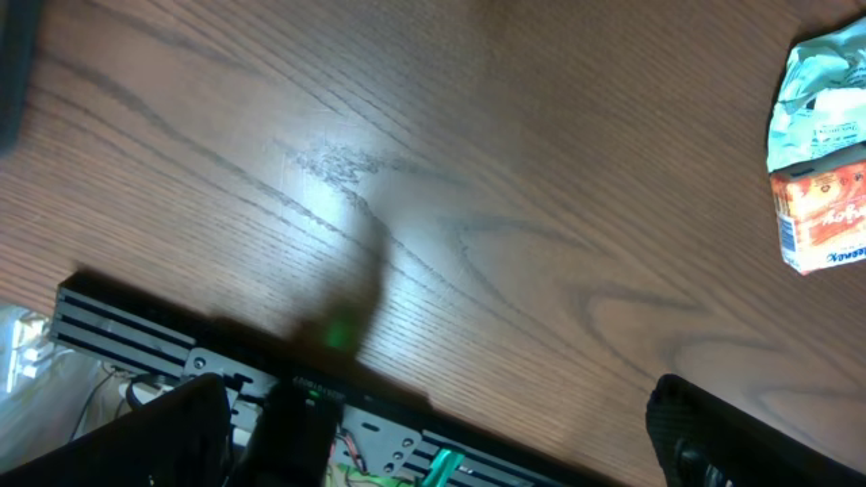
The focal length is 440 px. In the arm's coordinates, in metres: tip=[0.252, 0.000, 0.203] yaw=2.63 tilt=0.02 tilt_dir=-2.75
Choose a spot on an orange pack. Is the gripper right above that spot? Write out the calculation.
Orange pack: at (819, 187)
Spot straight below the gripper: (432, 154)
Gap right in the picture ≈ 0.243 m
Gap up in the picture ≈ -0.010 m
Picture right, in the arm's axes = (cos(yaw), sin(yaw)) = (cos(2.63), sin(2.63)) = (-0.872, 0.490)
Picture up, in the arm's axes = (-sin(yaw), cos(yaw)) = (-0.490, -0.872)
Move = gap right × picture right + gap up × picture up = 0.243 × (-0.872, 0.490) + (-0.010) × (-0.490, -0.872) = (-0.207, 0.128) m
New position = tip + move = (0.252, 0.000) + (-0.207, 0.128) = (0.045, 0.128) m
Length of the move = √((-0.207)² + 0.128²) = 0.243 m
Lined up (within 0.02 m)? 0.243 ≥ 0.02, so no
